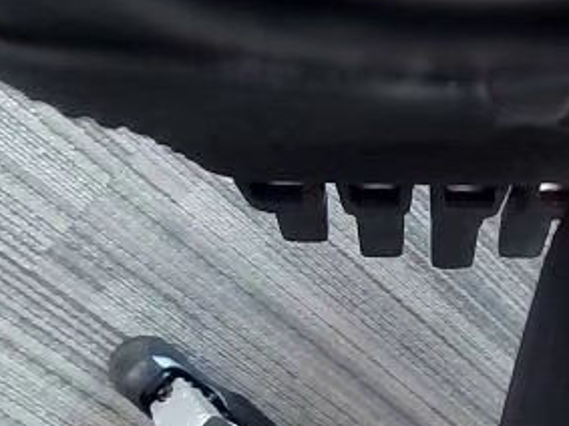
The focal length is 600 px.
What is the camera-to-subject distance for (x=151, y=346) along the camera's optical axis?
545 mm

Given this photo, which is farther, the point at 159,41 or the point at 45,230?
the point at 45,230

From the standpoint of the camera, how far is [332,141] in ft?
0.218

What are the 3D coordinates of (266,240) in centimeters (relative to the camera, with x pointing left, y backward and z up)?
(1.6, -58.1, -2.6)

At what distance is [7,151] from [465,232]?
510 mm

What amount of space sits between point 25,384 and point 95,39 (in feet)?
1.813

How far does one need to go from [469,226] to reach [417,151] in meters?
0.059

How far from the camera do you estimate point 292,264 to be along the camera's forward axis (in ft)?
1.907

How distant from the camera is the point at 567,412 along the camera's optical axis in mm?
47

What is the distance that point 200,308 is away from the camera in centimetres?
56.7

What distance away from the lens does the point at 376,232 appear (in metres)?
0.130

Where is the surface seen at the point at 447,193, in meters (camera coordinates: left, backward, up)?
(-0.029, -0.108, 0.004)

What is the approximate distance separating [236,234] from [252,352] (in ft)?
0.362

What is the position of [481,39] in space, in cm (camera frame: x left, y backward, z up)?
(-1.4, -4.5, 1.3)

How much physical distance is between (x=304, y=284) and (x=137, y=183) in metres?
0.166

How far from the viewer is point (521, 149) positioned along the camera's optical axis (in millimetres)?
61

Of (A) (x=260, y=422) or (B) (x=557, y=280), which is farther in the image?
(A) (x=260, y=422)

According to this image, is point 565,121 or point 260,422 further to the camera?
point 260,422

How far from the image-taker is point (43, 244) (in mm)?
559

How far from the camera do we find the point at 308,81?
5.2cm

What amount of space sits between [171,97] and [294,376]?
1.759 ft
